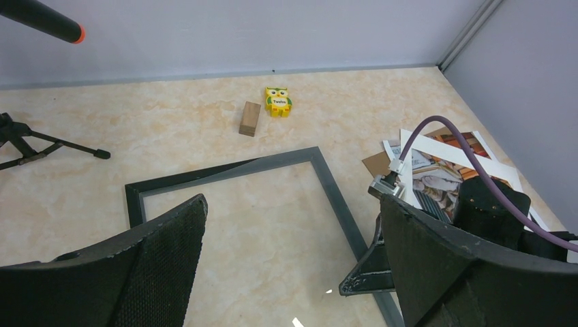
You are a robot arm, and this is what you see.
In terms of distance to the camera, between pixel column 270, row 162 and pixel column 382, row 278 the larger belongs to pixel column 270, row 162.
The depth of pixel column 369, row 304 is 44.8 centimetres.
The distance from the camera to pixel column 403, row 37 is 75.2 centimetres.
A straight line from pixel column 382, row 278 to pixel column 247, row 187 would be 25.6 centimetres long.
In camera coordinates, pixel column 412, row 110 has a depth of 72.5 centimetres.
